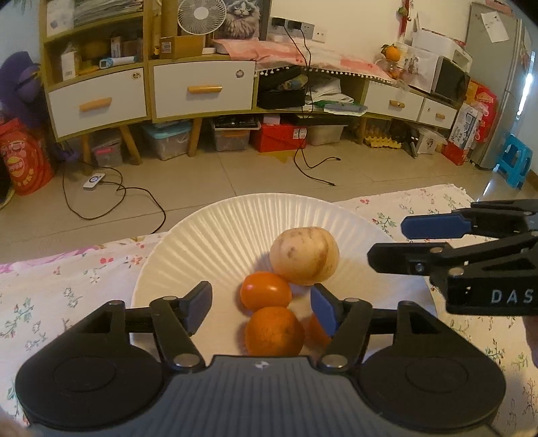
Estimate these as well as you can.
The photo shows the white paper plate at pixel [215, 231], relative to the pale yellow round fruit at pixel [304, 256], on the left.
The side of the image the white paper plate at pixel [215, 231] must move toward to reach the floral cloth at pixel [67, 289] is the left.
